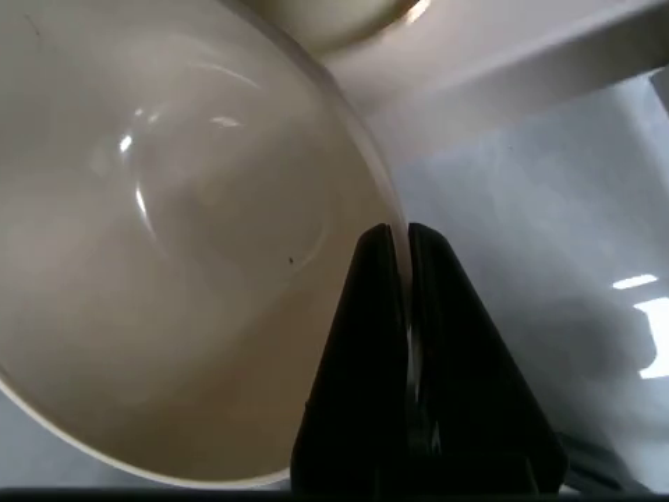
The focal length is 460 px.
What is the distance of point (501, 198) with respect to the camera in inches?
23.29

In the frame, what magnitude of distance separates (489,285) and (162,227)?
1.699 ft

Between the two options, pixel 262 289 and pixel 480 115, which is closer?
pixel 262 289

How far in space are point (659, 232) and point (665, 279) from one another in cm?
6.1

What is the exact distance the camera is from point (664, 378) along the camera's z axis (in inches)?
22.02

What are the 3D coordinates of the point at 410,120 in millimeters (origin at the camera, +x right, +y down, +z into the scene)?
(85, -145, 500)

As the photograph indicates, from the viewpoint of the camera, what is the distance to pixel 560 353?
59.8cm

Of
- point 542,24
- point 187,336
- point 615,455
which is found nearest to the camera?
point 187,336

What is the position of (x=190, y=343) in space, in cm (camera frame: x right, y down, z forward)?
(-5.4, 3.5, 17.7)

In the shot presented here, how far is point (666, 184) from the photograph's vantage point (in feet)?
1.710

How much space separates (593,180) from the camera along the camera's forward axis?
54.9 centimetres

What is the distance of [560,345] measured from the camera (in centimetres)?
59.6

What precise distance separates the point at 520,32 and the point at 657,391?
0.483m

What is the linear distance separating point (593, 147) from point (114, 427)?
22.99 inches

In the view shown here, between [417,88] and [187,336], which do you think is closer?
[187,336]

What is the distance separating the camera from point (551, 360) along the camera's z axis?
1.981ft

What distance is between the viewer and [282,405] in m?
0.154

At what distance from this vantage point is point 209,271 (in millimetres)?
184

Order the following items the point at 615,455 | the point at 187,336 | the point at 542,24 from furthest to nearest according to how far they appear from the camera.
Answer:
the point at 615,455, the point at 542,24, the point at 187,336

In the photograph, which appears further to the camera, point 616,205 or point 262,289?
point 616,205

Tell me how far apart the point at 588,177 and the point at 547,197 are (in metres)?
0.054

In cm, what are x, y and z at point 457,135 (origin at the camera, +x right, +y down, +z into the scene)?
(13.6, -12.6, 48.9)

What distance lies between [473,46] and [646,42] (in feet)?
0.530
